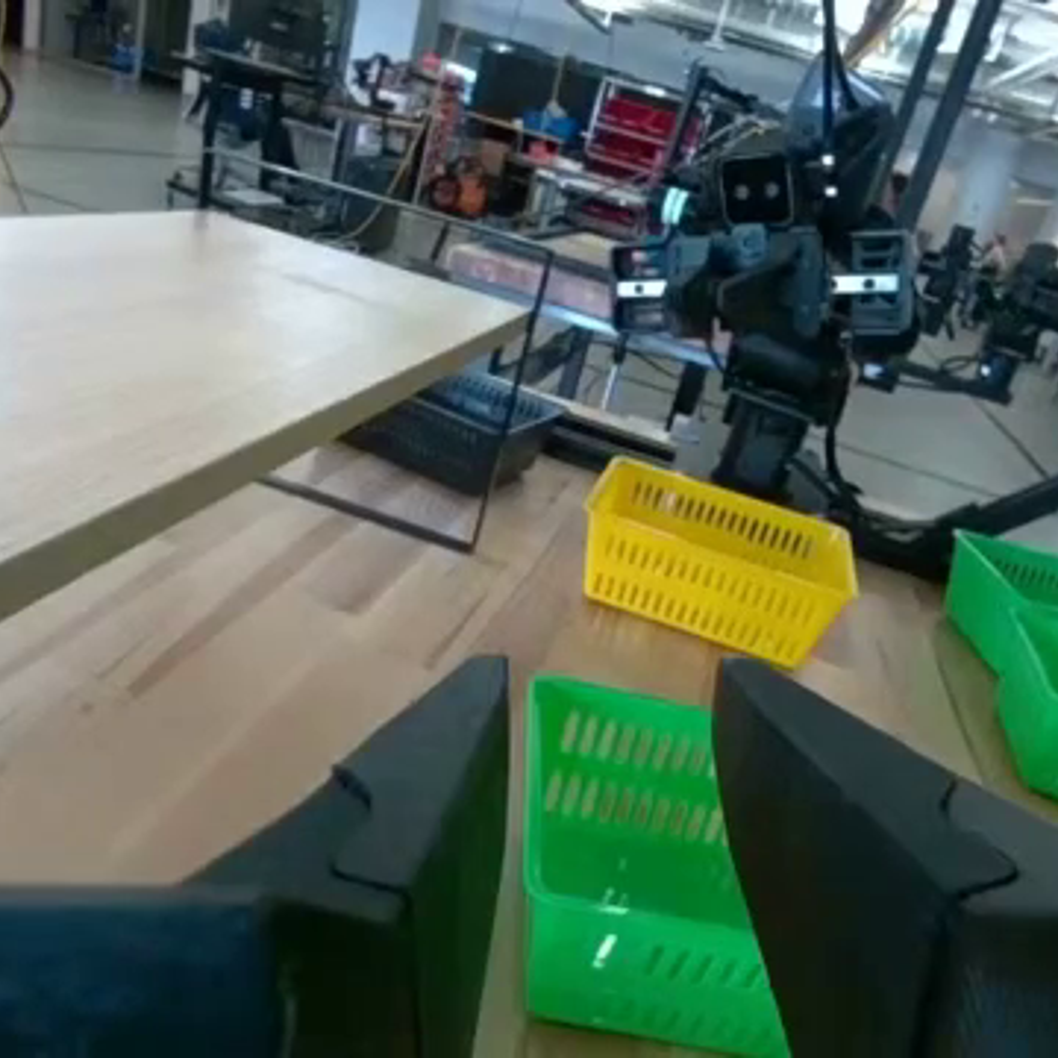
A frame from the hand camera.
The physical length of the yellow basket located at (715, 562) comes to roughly 5.5 inches.
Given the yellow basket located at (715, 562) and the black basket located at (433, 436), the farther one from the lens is the black basket.
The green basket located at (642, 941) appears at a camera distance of 9.8 inches.
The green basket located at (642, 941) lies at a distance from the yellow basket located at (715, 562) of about 11.3 inches.
